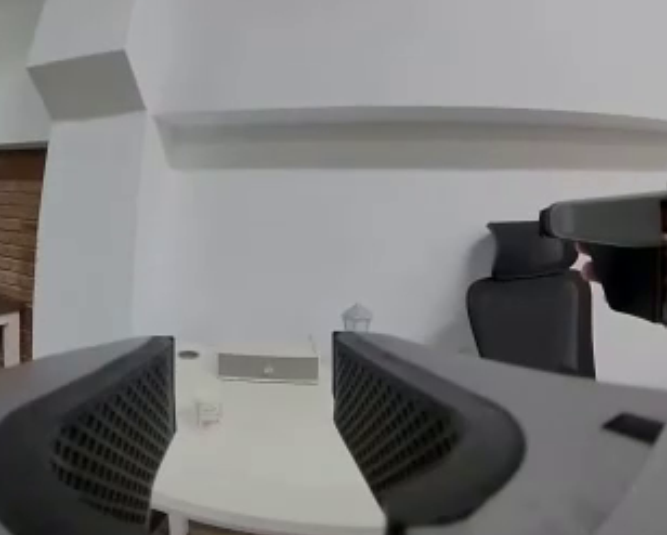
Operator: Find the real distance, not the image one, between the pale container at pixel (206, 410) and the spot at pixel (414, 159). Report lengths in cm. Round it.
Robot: 91 centimeters
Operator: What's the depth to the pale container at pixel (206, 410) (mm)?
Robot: I'd estimate 554 millimeters.
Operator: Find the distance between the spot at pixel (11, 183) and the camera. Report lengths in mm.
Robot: The depth is 993 millimeters.
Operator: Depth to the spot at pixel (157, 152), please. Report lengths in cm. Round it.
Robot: I'd estimate 89 centimeters.
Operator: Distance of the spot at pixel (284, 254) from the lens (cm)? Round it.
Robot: It's 104 centimeters away.
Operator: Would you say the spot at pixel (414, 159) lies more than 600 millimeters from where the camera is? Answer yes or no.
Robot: yes
